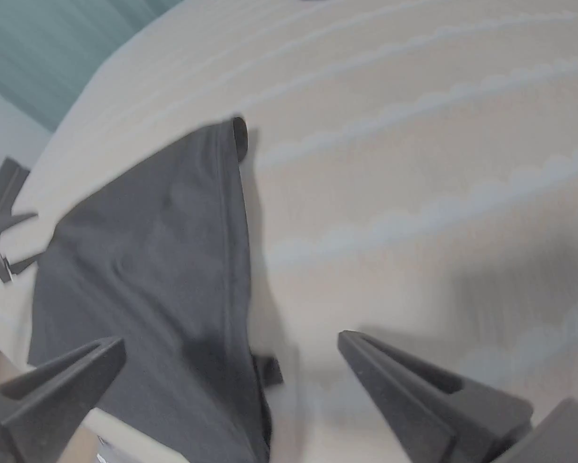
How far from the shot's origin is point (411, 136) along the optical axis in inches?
5.75

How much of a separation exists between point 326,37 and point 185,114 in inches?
7.11

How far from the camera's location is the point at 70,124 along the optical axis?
566 millimetres

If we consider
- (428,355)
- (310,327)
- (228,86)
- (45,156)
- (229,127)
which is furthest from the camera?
(45,156)

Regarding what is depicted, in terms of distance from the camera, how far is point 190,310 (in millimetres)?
134

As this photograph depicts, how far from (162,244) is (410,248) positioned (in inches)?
6.12

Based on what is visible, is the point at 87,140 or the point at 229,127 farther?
the point at 87,140

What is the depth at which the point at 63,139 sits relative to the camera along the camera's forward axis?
51.5 centimetres

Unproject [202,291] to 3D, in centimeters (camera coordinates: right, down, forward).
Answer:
(-5.0, 3.7, 13.7)

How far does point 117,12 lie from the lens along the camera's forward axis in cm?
89.8

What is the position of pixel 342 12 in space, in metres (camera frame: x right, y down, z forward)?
(0.078, -0.250, 0.230)

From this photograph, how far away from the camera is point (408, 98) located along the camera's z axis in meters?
0.157

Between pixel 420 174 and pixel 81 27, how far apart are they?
2.006m

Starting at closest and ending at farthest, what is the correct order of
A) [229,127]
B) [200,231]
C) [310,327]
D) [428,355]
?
1. [428,355]
2. [310,327]
3. [200,231]
4. [229,127]

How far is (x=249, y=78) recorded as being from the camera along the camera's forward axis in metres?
0.233

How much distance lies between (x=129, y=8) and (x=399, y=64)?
1.707 meters

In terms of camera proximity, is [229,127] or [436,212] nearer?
[436,212]

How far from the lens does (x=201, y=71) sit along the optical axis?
0.289 m

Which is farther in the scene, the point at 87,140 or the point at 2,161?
the point at 2,161

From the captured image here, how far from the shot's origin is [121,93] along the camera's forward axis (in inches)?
16.44

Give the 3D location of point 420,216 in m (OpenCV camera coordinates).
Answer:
(0.070, -0.007, 0.127)

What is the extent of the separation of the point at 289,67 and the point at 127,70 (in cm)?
62.3

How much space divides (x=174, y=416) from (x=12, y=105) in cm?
286.0
